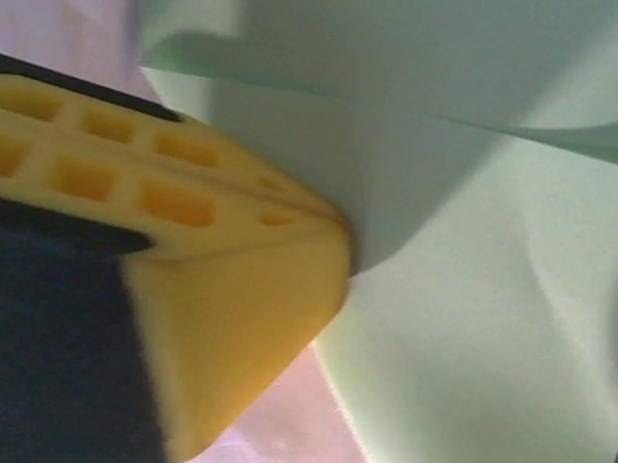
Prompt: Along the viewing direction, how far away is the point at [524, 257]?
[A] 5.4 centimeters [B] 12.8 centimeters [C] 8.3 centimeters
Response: [C] 8.3 centimeters

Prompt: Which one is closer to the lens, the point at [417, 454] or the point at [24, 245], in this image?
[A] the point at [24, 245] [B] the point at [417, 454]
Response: [A] the point at [24, 245]

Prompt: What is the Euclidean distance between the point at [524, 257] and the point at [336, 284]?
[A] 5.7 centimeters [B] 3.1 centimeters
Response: [B] 3.1 centimeters

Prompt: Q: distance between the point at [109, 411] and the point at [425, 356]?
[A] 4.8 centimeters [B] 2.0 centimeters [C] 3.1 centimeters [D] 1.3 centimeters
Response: [A] 4.8 centimeters

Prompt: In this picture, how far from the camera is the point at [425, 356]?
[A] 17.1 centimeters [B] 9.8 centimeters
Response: [B] 9.8 centimeters

